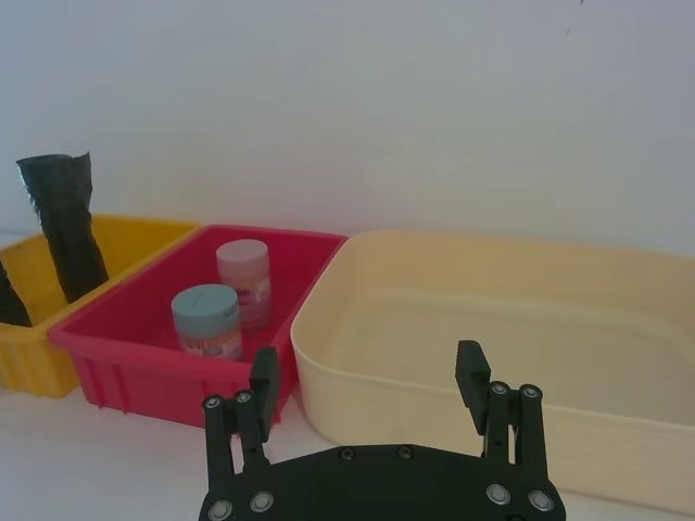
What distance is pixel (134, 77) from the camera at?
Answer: about 530 millimetres
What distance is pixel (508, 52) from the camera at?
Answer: about 430 millimetres
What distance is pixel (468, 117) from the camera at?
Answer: about 463 millimetres
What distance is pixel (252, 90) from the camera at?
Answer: about 504 millimetres
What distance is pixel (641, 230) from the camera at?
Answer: about 469 millimetres
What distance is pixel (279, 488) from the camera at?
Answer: about 104 millimetres
